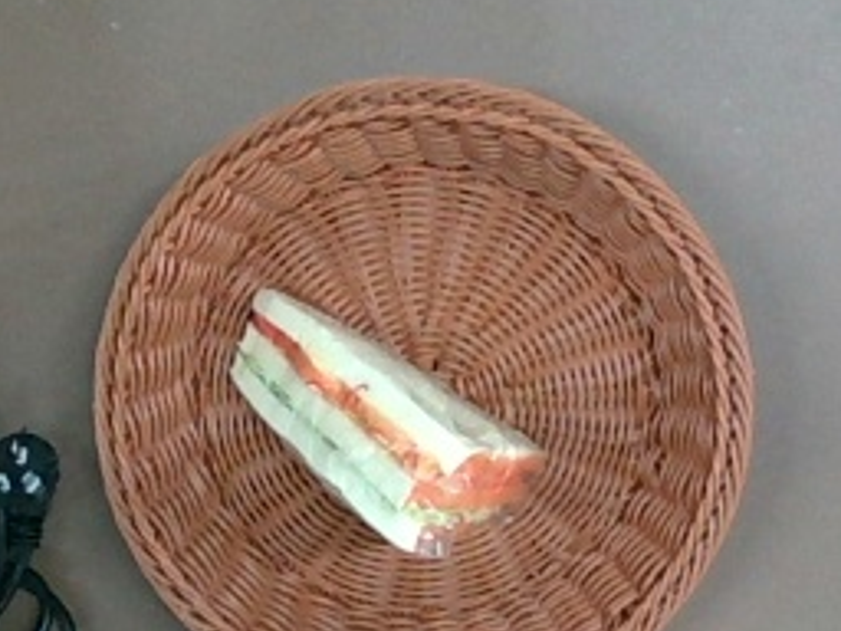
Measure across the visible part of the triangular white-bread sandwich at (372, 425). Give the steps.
True size ≈ 5.8 cm
Edges: (333, 488), (409, 369)
Size in pixels = sqrt((409 - 333)^2 + (488 - 369)^2) = 141 px
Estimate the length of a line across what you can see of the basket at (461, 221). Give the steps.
True size ≈ 28.9 cm
Edges: (96, 400), (750, 400)
Size in pixels = 750 - 96 = 654 px
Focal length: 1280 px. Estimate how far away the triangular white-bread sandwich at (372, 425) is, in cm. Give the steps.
Distance = focal length * true size / size in pixels = 1280 * 5.8 / 141 = 52.7 cm
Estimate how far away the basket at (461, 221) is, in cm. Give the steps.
Distance = focal length * true size / size in pixels = 1280 * 28.9 / 654 = 56.6 cm
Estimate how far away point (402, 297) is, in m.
0.592
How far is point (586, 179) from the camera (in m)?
0.552
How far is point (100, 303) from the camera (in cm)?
61.2
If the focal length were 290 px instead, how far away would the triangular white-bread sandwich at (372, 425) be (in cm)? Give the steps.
Distance = focal length * true size / size in pixels = 290 * 5.8 / 141 = 11.9 cm
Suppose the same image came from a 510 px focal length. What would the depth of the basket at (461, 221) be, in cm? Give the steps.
Distance = focal length * true size / size in pixels = 510 * 28.9 / 654 = 22.5 cm
